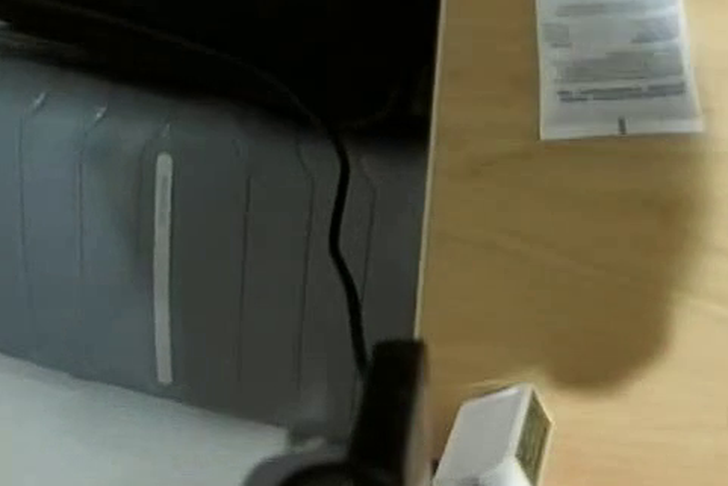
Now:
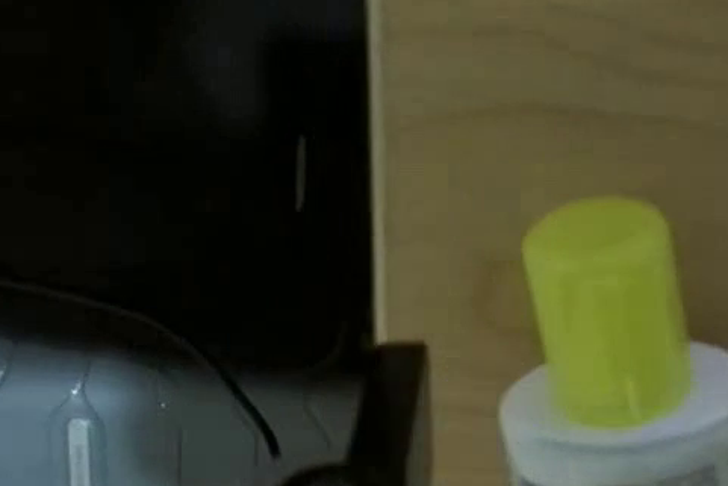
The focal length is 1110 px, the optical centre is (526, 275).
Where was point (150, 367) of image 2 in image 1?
[229, 114]
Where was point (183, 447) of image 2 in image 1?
[252, 187]
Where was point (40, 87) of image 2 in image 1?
out of view
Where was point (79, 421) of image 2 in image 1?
[166, 157]
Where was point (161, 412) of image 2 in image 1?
[235, 154]
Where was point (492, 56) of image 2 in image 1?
out of view
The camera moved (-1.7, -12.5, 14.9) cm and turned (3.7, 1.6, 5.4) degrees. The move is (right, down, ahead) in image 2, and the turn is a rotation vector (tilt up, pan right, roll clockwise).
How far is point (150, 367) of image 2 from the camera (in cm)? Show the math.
Same point in image 1: (229, 114)
Lens distortion: small
With the camera's turn undone = (229, 114) rotated by (-3.7, -1.6, -5.4) degrees = (187, 216)
Disparity in y = 216 - 367 = -151 px
Pixels from centre = 216 - 275 = -59 px
Depth = (focal length * move down - pixels from centre * move ahead) / disparity = (1110 * (-12.5) - (-59) * 14.9) / (-151) = (-13875 - (-879.1)) / (-151) = -12995.9 / (-151) = 86.1 cm
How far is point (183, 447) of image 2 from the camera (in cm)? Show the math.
Same point in image 1: (252, 187)
Lens distortion: small
With the camera's turn undone = (252, 187) rotated by (-3.7, -1.6, -5.4) degrees = (216, 286)
Disparity in y = 286 - 447 = -161 px
Pixels from centre = 286 - 275 = 11 px
Depth = (focal length * move down - pixels from centre * move ahead) / disparity = (1110 * (-12.5) - 11 * 14.9) / (-161) = (-13875 - 163.9) / (-161) = -14038.9 / (-161) = 87.2 cm
